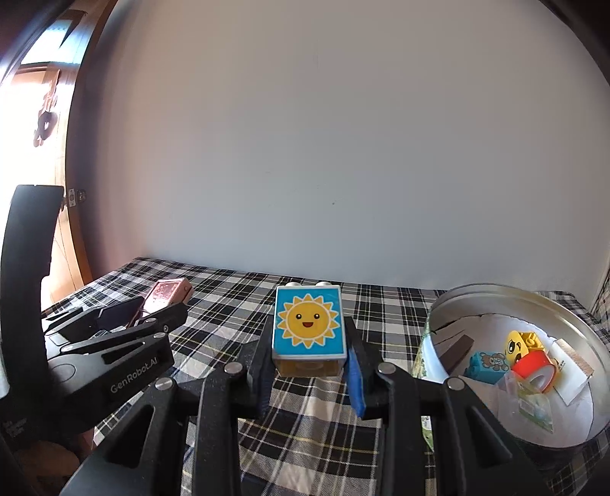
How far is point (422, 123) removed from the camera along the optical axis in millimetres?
289

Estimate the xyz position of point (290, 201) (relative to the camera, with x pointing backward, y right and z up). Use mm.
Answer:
(-390, -29, 105)

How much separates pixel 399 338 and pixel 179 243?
0.480 m

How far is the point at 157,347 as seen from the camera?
93 millimetres

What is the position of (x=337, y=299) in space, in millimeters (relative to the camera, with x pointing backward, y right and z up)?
(-105, 14, -17)

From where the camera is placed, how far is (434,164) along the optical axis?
1.014ft

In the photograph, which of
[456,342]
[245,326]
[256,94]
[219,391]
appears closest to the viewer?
[219,391]

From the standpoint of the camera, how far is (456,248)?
0.344 m

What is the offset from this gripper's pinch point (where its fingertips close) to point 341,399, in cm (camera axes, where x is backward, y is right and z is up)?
(-5.3, 2.9, -8.5)

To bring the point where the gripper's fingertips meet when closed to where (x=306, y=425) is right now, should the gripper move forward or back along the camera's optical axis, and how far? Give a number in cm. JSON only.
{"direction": "forward", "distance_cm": 2.7}

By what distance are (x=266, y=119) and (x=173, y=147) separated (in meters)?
0.230

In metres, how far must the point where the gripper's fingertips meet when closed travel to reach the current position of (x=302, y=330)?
0.035

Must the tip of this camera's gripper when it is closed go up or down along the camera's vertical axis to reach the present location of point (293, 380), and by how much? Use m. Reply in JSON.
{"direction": "down", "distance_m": 0.076}

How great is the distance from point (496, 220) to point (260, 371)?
16.97 inches

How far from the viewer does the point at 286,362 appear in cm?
8.8

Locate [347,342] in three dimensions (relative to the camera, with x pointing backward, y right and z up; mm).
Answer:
(-95, 17, -34)

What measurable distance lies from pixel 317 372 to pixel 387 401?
0.037 m

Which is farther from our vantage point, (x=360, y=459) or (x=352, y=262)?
(x=352, y=262)

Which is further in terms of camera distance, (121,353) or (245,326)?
(245,326)

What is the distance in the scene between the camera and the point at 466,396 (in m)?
0.055

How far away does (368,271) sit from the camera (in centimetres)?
39.6

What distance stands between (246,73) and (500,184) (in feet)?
1.628

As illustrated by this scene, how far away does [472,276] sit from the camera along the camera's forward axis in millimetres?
350

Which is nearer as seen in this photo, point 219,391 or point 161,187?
point 219,391

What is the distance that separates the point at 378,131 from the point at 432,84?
138mm

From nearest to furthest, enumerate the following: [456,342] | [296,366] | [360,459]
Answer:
[296,366] → [360,459] → [456,342]

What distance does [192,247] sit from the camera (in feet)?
1.545
